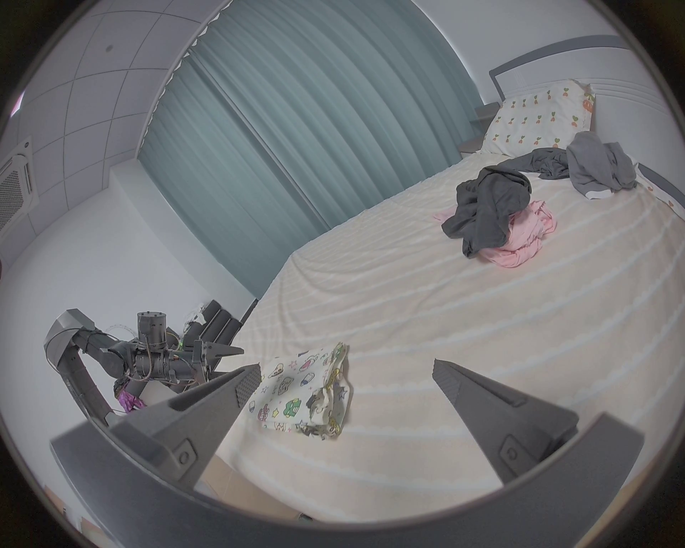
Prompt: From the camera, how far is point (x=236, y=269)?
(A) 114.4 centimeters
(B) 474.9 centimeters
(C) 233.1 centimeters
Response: C

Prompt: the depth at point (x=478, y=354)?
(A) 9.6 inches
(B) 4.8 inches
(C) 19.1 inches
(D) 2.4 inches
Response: A

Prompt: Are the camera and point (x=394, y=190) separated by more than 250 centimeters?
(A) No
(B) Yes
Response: A

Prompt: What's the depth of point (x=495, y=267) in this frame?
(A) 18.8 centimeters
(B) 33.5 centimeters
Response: B

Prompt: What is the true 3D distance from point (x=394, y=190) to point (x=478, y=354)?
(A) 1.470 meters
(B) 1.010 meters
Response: A

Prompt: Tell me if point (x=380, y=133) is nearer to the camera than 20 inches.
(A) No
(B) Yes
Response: A

